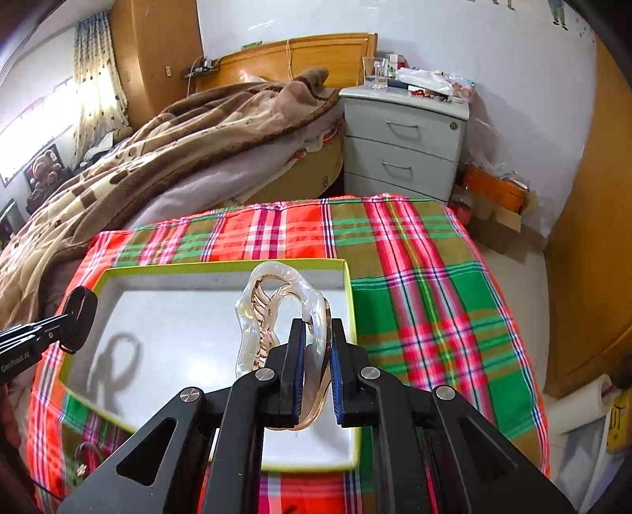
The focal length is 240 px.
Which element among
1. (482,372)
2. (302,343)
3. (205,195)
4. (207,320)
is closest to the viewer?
(302,343)

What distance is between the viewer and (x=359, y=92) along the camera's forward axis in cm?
59.9

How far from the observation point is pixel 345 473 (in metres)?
0.11

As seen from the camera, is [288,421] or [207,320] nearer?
[288,421]

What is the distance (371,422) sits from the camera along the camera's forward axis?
6.6 centimetres

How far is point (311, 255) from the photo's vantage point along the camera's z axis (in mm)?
240

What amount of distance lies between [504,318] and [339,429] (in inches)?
6.92

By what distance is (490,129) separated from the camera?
65.0cm

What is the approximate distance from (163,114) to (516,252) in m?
1.93

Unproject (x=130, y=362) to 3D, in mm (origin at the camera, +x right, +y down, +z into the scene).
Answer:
(-172, 91, 167)

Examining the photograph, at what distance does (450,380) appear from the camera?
0.15m

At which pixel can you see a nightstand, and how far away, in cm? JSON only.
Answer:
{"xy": [403, 135], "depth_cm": 62.4}

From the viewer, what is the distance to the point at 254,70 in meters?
1.09

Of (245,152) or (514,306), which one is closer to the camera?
(245,152)

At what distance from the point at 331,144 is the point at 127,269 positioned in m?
0.73

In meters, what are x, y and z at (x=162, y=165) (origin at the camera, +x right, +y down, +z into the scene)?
(-0.350, -0.231, 0.447)

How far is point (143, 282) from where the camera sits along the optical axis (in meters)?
0.22

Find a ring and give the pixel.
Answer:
[85,451]

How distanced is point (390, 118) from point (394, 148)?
3.81 inches
